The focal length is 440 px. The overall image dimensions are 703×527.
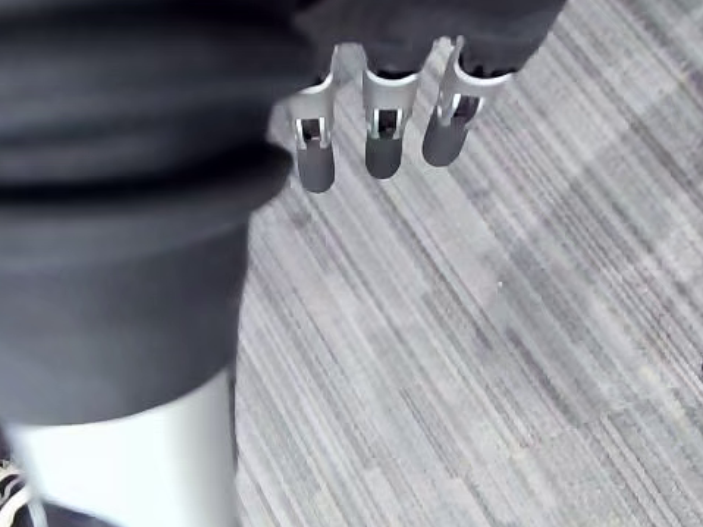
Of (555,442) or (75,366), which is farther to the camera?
(555,442)

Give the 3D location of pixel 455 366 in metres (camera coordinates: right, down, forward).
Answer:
(0.145, 0.144, 0.629)

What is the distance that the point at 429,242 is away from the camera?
0.629 metres

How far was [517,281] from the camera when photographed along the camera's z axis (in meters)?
0.587

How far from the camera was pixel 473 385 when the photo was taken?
0.621m

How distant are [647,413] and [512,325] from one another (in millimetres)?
176

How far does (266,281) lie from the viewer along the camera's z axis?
2.438 feet

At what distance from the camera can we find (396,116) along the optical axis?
0.513ft

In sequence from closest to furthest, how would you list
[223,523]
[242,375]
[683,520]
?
1. [223,523]
2. [683,520]
3. [242,375]

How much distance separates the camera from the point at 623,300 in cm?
54.3

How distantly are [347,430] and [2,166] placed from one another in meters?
0.716

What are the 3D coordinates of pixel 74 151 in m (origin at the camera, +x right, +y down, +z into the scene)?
(-0.031, -0.012, 0.048)

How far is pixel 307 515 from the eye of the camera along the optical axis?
0.744 m

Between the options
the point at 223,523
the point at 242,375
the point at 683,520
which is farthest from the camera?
the point at 242,375

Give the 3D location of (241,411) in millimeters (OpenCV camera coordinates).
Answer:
(-199, 267, 789)

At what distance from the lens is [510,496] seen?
24.07 inches

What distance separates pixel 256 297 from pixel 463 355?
0.351 m

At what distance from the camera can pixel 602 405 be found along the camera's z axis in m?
0.558

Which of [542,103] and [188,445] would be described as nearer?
[188,445]

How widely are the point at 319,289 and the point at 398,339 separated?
0.148m

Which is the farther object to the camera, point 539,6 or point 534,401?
point 534,401

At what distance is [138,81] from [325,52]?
0.118ft
